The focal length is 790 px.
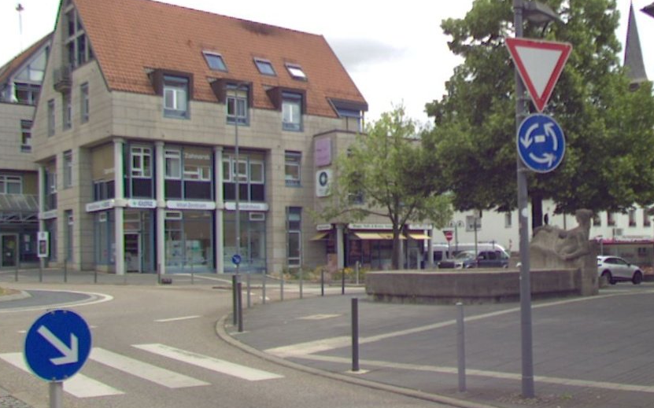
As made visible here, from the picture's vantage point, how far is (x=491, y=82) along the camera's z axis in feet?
92.7

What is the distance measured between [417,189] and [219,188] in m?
18.3

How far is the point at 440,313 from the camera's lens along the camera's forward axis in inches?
683

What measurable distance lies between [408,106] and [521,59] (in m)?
37.6

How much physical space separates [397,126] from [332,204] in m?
6.55

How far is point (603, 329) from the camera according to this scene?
12.8 meters

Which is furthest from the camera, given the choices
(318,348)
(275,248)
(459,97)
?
(275,248)

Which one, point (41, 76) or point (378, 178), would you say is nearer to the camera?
point (378, 178)

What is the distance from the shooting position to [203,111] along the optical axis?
4527 centimetres

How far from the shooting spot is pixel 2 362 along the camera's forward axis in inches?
466

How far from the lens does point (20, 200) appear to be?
5447 cm

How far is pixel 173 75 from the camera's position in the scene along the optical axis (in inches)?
1843

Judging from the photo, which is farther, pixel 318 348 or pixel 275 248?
pixel 275 248

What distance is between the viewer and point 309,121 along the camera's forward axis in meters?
49.5

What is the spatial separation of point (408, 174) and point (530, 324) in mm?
16507

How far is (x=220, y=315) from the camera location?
843 inches

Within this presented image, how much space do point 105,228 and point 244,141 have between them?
893cm

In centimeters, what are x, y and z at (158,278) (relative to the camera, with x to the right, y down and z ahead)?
(-895, 394, 4353)

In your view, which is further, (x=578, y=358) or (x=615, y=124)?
(x=615, y=124)

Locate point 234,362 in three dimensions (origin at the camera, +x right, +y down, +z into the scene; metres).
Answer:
(-1.33, 2.26, 11.69)

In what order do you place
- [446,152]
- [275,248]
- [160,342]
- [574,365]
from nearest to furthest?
[574,365], [160,342], [446,152], [275,248]

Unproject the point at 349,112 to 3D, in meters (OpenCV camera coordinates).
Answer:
(1.60, -6.02, 53.19)

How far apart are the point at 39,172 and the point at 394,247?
2385 centimetres
